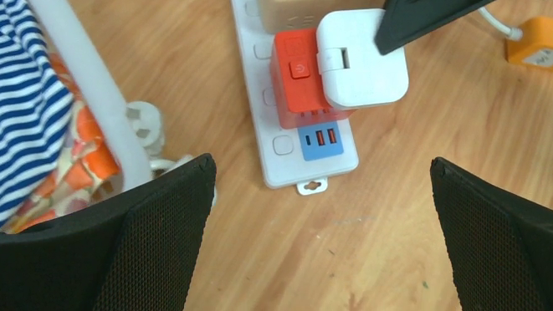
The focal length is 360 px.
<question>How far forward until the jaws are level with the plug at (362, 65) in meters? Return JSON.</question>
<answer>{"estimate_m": 0.095}</answer>
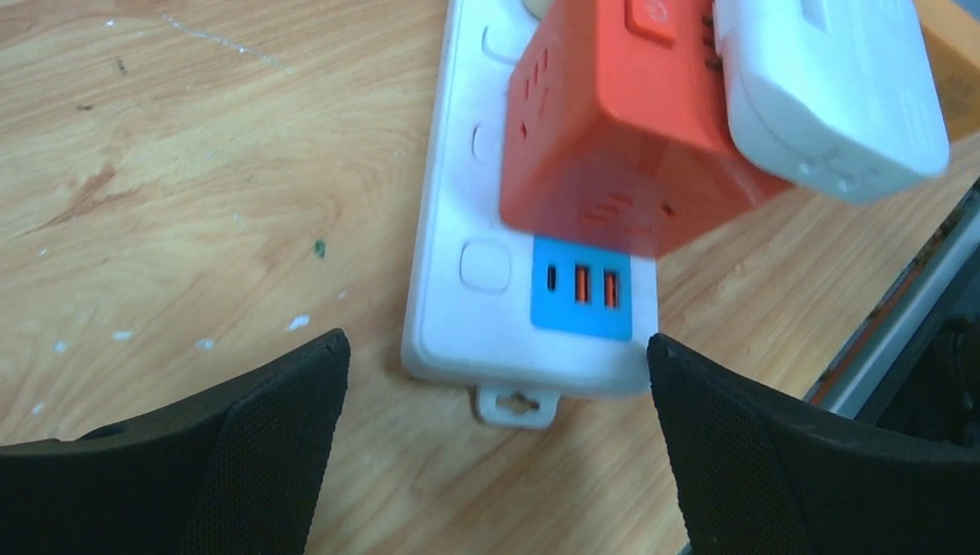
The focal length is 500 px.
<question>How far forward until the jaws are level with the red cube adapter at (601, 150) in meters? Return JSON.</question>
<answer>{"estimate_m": 0.011}</answer>
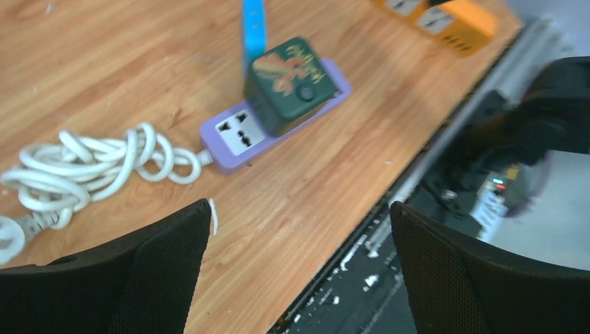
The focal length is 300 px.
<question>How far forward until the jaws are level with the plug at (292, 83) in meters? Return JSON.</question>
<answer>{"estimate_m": 0.121}</answer>
